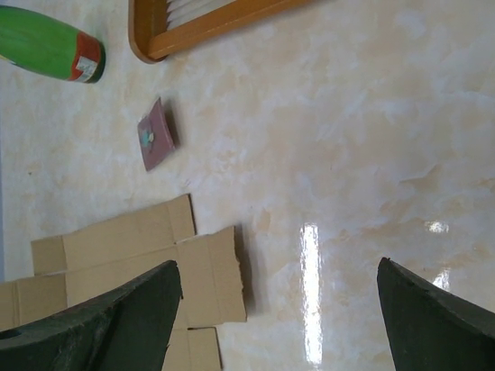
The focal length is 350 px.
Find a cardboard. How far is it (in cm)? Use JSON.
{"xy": [153, 229], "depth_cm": 39.9}
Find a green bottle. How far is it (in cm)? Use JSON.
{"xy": [47, 47], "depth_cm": 40.7}
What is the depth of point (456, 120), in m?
0.22
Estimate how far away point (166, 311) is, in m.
0.13
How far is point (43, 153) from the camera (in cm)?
58.1
